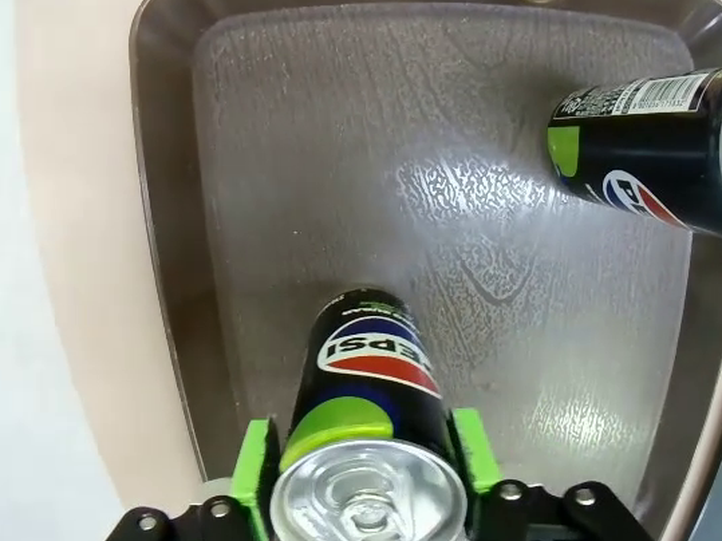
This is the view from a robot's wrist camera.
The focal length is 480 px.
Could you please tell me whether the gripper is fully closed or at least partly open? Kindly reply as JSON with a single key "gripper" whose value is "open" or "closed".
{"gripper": "open"}
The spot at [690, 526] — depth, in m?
approximately 0.291 m
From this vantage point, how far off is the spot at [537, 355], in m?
approximately 0.234 m
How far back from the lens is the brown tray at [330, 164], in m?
approximately 0.205 m
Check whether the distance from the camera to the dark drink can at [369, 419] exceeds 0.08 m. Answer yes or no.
yes
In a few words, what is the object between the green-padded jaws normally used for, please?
Holding a drink
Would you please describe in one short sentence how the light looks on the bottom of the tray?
Bright, glossy reflections shine off parts of the tray's textured bottom.
